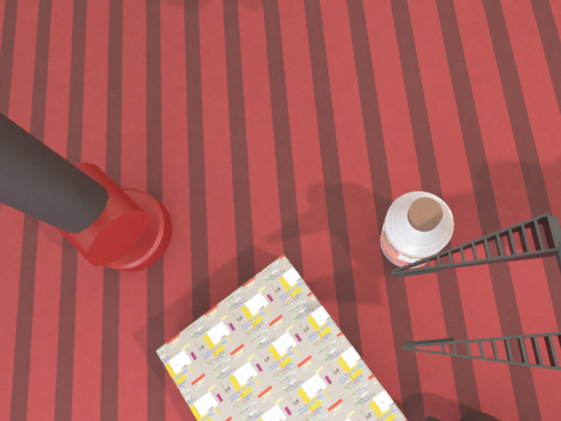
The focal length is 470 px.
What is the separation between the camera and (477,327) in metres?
0.518

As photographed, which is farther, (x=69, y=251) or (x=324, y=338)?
(x=69, y=251)

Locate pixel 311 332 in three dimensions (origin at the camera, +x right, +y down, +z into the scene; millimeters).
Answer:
(33, 128, 486)

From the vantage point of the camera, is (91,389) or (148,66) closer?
(91,389)

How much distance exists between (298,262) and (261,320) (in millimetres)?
97

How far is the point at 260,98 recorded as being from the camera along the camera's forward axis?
0.629 metres

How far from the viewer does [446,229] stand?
0.448 meters

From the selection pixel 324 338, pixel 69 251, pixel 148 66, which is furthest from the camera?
pixel 148 66

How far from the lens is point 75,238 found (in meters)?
0.472

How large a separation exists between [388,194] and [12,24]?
0.631m

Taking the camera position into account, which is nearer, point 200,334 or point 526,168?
point 200,334

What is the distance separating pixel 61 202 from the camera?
1.336 ft

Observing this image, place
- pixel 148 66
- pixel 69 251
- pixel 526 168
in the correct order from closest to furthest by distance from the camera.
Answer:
pixel 526 168, pixel 69 251, pixel 148 66

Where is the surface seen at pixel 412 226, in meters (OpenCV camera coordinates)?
(0.123, 0.015, 0.435)

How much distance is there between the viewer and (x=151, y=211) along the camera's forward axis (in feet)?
1.876

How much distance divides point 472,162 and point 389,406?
301 millimetres

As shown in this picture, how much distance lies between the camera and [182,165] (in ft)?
2.036

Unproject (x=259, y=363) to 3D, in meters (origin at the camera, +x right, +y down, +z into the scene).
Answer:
(-0.022, 0.159, 0.486)

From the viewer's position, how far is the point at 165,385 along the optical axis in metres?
0.551

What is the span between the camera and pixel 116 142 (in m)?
0.644

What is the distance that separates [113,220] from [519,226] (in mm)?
368

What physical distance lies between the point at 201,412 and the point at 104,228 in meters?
0.213

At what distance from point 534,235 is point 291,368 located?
0.263 m
